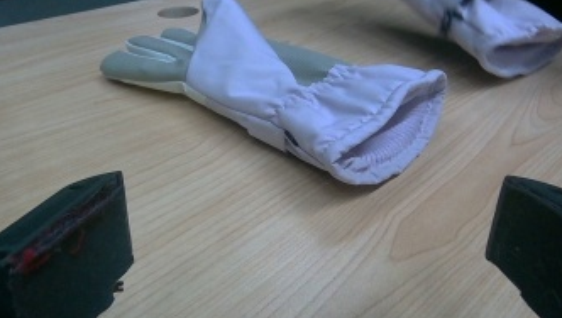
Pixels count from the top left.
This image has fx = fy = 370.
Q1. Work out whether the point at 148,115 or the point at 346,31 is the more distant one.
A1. point at 346,31

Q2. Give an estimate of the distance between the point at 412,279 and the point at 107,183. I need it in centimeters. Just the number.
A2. 12.3

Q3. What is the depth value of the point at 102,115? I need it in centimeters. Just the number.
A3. 25.2

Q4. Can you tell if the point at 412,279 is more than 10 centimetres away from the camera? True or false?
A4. True.

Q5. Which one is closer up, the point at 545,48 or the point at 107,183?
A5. point at 107,183

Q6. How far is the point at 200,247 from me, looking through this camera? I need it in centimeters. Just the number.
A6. 16.1

